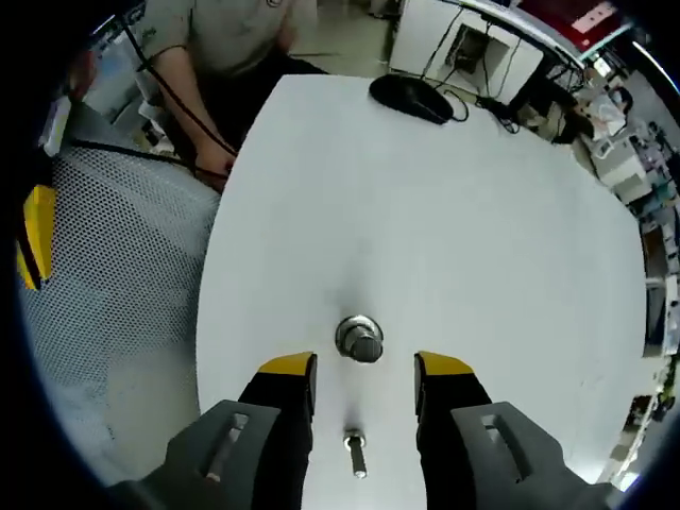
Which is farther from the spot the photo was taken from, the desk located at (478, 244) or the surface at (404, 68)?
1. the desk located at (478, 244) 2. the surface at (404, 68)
2
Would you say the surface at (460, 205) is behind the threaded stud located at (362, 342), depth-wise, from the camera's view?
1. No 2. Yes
2
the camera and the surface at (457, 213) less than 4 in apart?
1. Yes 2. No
2
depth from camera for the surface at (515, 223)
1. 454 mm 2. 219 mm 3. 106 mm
2
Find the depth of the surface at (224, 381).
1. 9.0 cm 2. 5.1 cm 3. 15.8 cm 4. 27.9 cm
3
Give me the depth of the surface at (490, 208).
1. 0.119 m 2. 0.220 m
2
